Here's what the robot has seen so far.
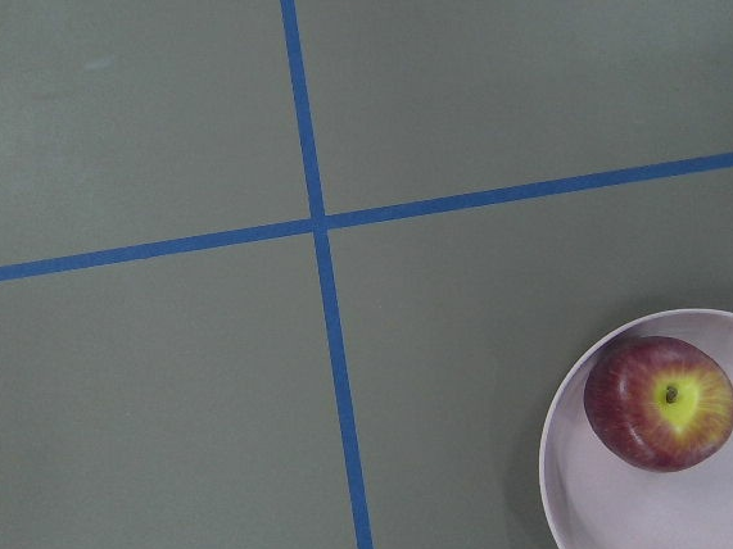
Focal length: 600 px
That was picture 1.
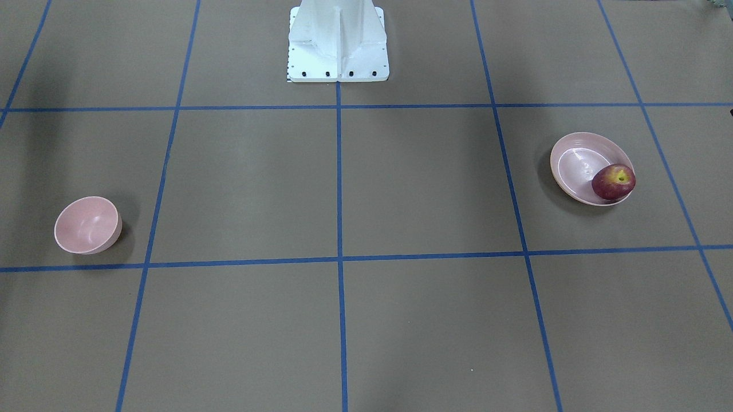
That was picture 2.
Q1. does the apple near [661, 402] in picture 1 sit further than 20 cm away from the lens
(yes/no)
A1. Yes.

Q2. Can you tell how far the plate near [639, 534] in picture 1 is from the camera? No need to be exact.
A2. 38 cm.

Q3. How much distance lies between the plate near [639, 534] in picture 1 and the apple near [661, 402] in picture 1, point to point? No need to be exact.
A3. 11 cm.

